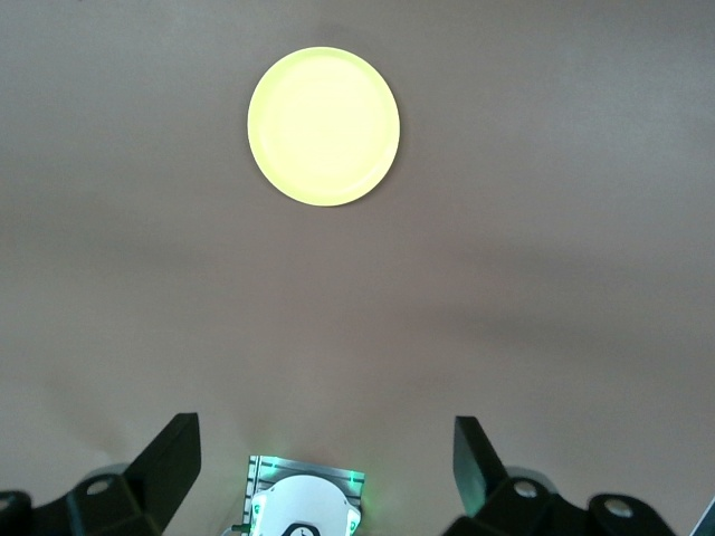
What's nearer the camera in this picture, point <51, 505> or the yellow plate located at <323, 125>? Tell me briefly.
Should be point <51, 505>.
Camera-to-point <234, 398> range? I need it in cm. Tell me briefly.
Maybe 68 centimetres.
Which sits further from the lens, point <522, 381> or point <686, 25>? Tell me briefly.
Point <522, 381> is further.
